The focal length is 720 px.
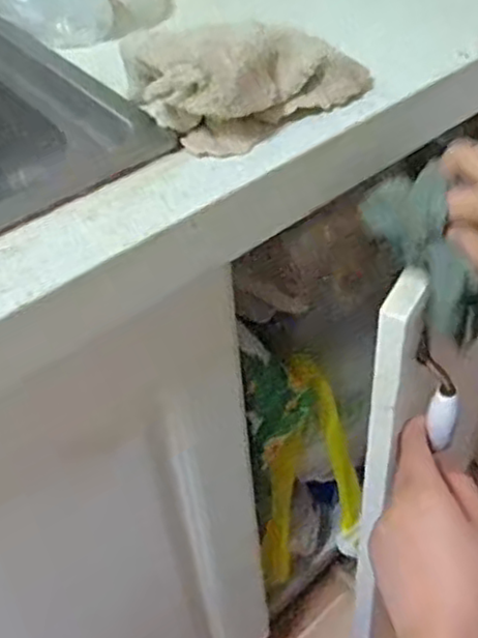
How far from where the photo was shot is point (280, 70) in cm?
41.2

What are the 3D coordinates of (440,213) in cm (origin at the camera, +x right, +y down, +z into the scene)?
(11.1, -5.8, 38.2)

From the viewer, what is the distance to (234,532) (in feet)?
2.213

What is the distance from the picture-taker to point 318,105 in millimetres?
415

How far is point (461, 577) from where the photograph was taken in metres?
0.405

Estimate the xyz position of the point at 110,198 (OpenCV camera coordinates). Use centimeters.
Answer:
(-6.7, -6.5, 37.7)

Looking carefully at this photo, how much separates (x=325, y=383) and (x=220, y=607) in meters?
0.248

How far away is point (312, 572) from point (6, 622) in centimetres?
39.7

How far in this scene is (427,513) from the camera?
419mm

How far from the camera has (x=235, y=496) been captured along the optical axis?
63.5 centimetres

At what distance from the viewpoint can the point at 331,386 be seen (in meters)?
0.683

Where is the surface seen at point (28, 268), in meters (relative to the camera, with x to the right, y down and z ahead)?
(-0.098, -0.025, 0.345)

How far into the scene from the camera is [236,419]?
1.868 feet

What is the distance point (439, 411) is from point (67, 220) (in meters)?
0.247

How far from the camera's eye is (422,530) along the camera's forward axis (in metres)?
0.417
